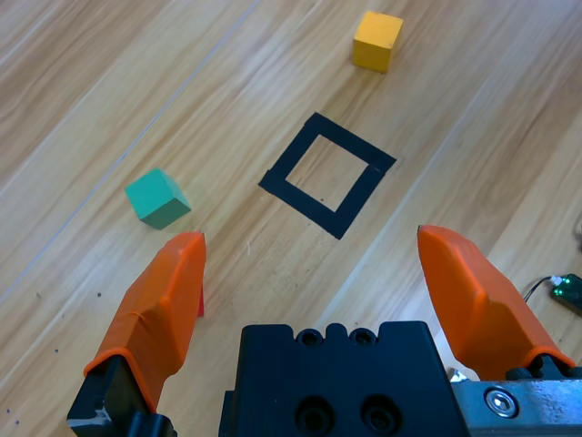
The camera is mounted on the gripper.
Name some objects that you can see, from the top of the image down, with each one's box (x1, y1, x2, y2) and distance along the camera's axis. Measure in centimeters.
- yellow cube: [353, 11, 403, 73], 35.9 cm
- black tape square: [259, 113, 396, 239], 35.3 cm
- green cube: [125, 168, 191, 229], 34.3 cm
- small green circuit board: [551, 274, 582, 315], 29.6 cm

